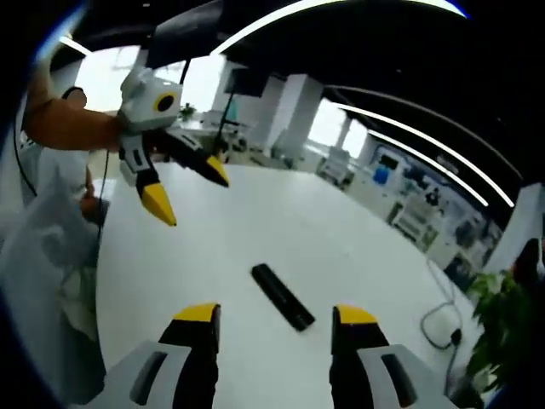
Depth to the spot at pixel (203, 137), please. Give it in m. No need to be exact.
I'd say 1.89 m.
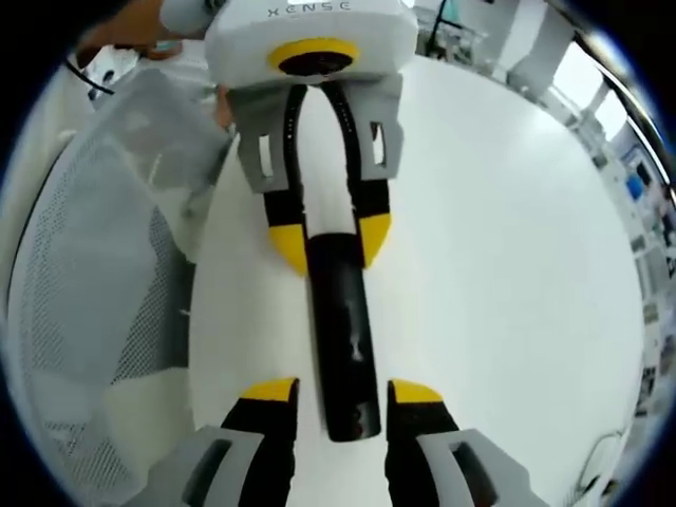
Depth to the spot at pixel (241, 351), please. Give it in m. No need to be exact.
I'd say 0.15 m.
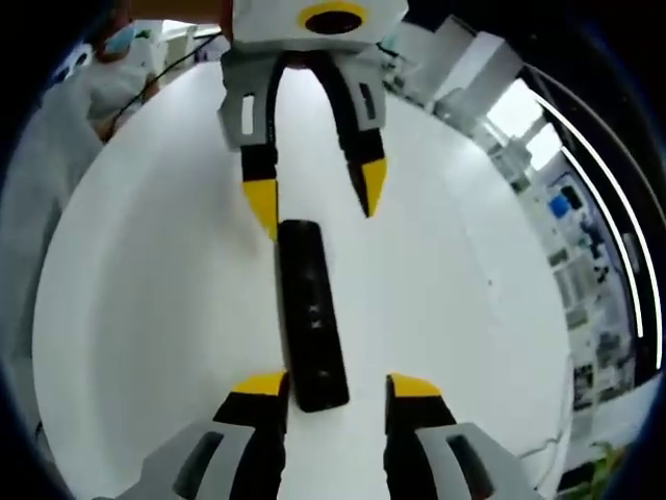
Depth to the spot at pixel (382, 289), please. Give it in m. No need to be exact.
I'd say 0.20 m.
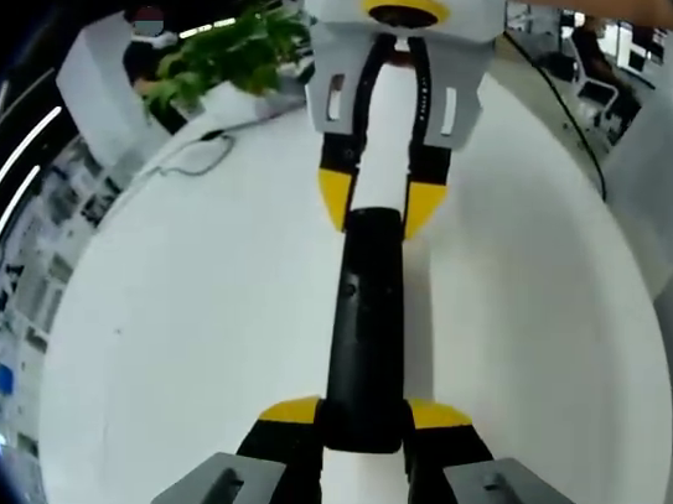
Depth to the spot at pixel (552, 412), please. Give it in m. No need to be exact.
I'd say 0.10 m.
